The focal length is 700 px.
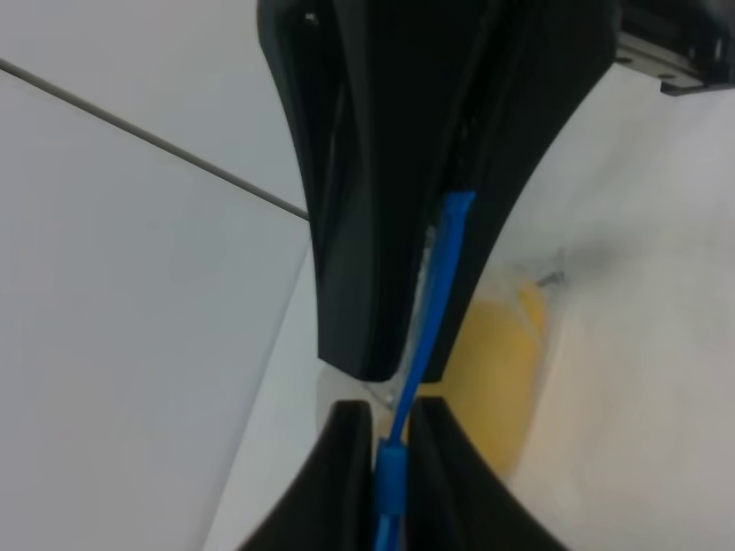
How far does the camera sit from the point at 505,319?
0.370 meters

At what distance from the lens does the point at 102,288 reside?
565mm

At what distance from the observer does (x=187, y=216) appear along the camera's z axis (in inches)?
24.09

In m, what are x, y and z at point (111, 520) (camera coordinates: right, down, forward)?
(-0.199, 0.195, 0.552)

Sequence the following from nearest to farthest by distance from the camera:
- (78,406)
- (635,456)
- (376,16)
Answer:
(376,16), (635,456), (78,406)

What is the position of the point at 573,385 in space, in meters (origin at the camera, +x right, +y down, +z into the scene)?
(0.093, 0.051, 0.314)

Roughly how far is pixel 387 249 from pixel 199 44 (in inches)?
21.63

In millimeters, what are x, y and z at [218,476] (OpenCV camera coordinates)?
(-127, 176, 603)

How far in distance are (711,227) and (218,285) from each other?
0.433 metres

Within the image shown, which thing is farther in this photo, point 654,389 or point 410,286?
point 654,389

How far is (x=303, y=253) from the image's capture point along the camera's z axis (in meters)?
0.665

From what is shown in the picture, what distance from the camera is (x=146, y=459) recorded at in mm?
570

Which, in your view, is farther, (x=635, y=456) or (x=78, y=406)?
(x=78, y=406)

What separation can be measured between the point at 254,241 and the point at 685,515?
0.467 meters

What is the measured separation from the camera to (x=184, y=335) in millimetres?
599

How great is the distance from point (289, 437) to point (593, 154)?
1.026ft

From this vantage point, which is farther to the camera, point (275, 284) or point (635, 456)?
point (275, 284)

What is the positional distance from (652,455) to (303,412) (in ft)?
1.038

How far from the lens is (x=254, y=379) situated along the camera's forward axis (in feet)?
2.064

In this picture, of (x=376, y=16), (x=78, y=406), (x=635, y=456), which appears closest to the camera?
(x=376, y=16)

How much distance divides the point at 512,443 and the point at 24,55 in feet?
1.548

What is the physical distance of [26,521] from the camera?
51.9cm

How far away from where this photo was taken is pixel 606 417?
0.951 feet
